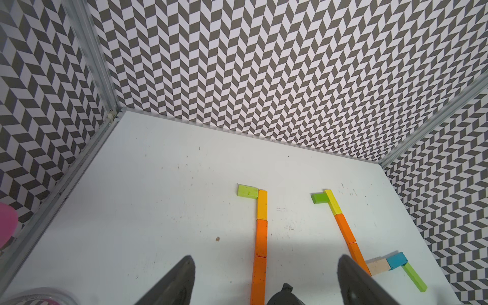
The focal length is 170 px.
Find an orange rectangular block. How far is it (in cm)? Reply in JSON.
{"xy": [258, 286], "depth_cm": 37.6}
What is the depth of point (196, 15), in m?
0.41
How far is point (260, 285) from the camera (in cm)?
37.8
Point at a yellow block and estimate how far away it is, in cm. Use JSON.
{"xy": [261, 193], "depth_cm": 52.0}
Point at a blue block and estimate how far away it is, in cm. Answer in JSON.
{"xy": [397, 261], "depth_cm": 53.1}
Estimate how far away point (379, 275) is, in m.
0.50
